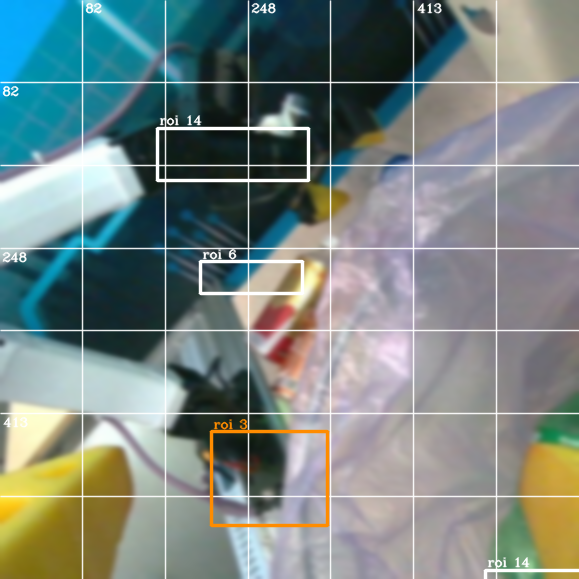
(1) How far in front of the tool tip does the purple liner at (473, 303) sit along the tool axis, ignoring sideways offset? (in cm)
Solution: 14.5 centimeters
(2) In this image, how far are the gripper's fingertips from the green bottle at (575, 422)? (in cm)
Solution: 27.4 centimeters
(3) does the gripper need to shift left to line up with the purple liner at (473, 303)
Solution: no
